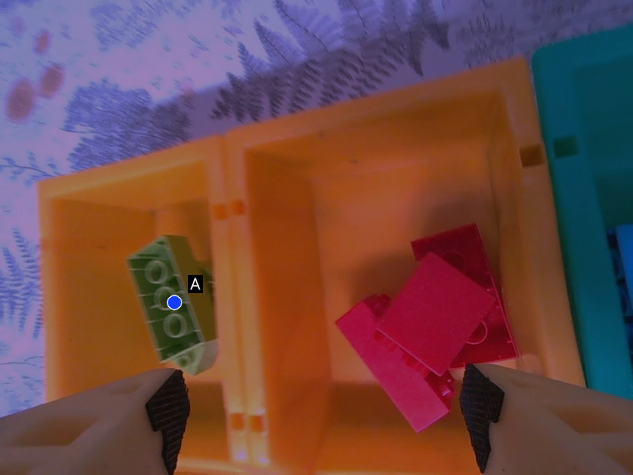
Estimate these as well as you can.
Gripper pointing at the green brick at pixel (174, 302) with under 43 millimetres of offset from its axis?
no
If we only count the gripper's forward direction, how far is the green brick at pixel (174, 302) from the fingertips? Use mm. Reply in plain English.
107 millimetres from the fingertips.
